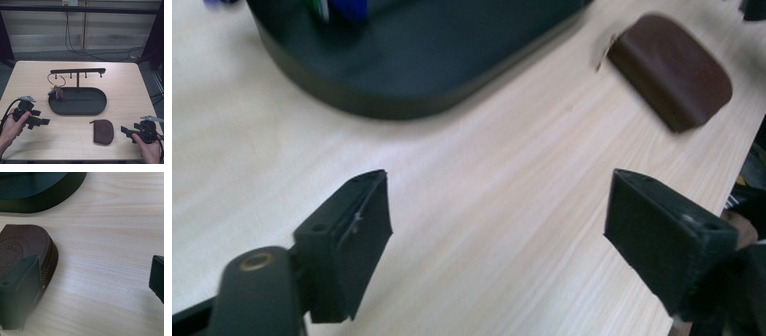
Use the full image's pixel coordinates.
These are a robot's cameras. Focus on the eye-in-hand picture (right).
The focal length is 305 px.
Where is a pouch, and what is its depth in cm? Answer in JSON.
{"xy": [672, 68], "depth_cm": 25.3}
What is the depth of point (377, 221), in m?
0.087
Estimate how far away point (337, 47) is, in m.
0.188
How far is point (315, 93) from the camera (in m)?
0.167
